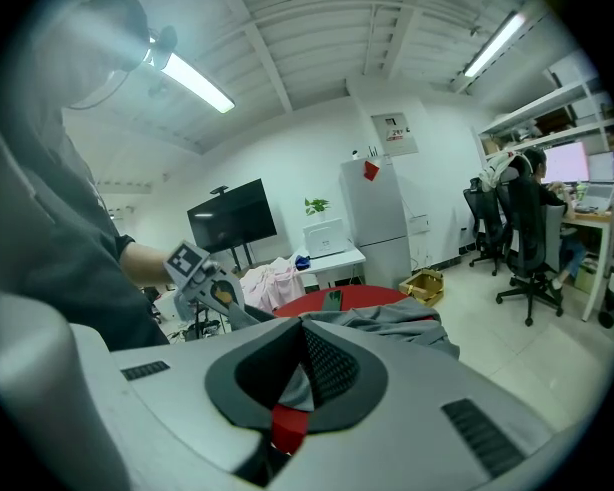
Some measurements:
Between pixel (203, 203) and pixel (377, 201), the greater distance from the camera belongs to pixel (203, 203).
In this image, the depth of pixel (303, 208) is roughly 2.00 m.
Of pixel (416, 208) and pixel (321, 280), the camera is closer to pixel (321, 280).
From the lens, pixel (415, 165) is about 1.50 m away.
